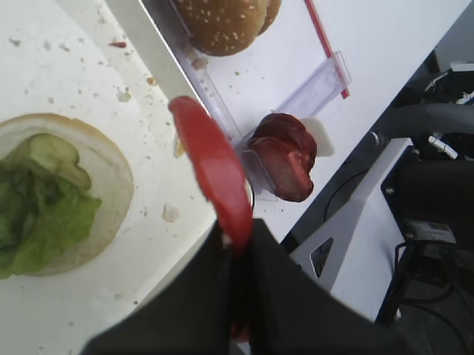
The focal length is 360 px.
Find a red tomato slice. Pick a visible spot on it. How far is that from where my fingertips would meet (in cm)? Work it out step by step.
Where the fingertips would meet: at (240, 244), depth ≈ 12.1 cm
Red tomato slice: at (211, 170), depth ≈ 9.4 cm
Ahead = object depth − fingertip depth = 9.4 − 12.1 = -2.7 cm
Right of the fingertips ≈ -0.8 cm
Down from the fingertips ≈ -2.5 cm
Straight-line distance = √(ahead² + right² + down²) = √((-2.7)² + (-0.8)² + (-2.5)²) = 3.8 cm
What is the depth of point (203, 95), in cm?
26.9
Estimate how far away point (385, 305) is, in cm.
47.6
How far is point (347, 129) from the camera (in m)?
0.41
